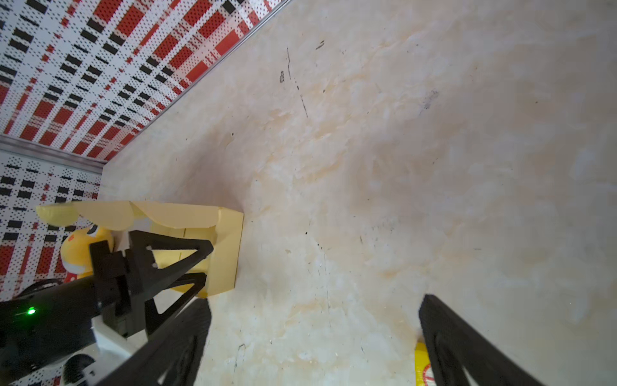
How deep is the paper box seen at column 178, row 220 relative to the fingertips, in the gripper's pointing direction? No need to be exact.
Approx. 15 centimeters
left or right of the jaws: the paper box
Left
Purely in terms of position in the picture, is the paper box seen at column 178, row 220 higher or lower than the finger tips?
Higher
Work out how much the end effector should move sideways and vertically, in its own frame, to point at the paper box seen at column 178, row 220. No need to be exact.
Left 16 centimeters; down 6 centimeters
